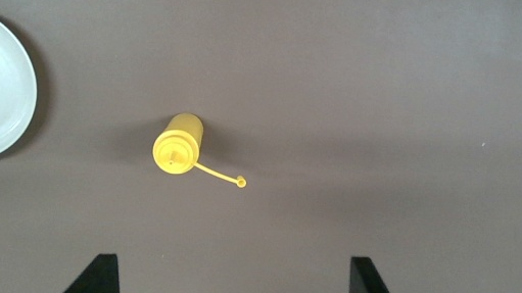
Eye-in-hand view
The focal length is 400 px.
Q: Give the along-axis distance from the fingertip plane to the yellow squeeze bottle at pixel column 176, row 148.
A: 244 millimetres from the fingertips.
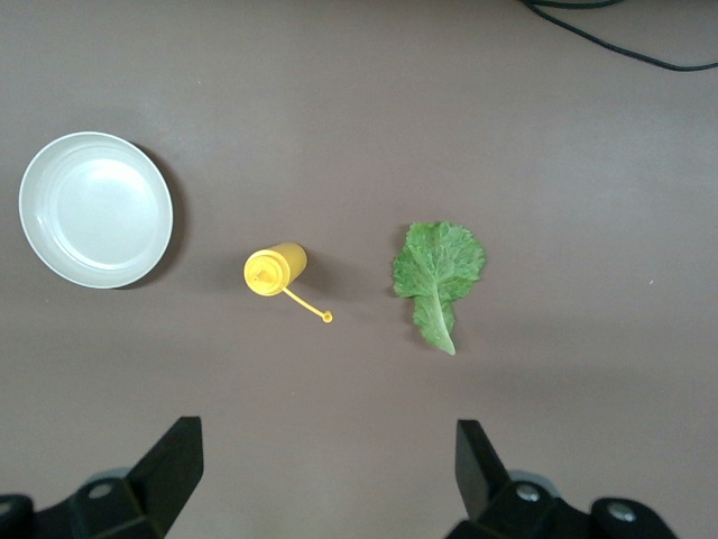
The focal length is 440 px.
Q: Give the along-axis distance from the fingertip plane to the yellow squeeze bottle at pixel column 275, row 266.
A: 275 millimetres from the fingertips.
